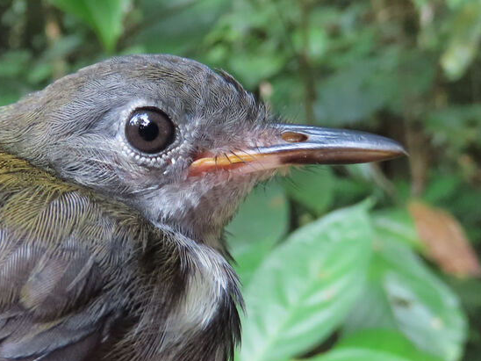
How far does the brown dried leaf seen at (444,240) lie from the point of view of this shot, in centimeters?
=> 44.8 cm
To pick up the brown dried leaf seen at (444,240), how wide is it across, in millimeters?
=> 23 mm
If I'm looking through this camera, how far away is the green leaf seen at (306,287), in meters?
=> 0.355 m
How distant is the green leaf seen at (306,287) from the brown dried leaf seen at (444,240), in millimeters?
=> 130 mm
